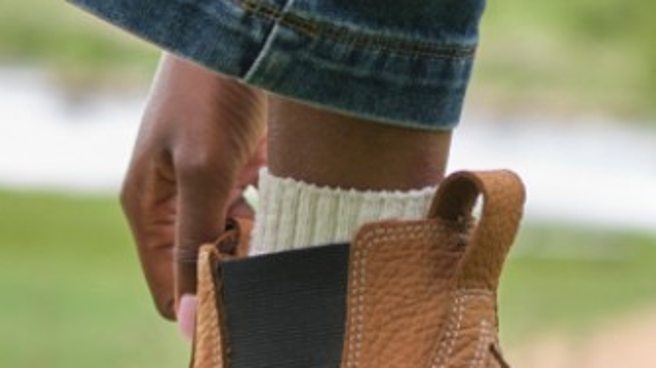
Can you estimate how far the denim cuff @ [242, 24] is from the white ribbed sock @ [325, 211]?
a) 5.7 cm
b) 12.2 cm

b)

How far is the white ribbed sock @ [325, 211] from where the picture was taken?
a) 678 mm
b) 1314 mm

b)

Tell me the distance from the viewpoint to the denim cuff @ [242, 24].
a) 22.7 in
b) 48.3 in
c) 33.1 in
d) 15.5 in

b)

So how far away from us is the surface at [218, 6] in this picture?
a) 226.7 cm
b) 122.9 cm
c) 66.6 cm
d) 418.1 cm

b)

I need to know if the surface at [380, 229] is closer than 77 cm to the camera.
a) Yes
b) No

b)

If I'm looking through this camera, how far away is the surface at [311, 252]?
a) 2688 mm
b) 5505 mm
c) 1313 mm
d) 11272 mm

c)

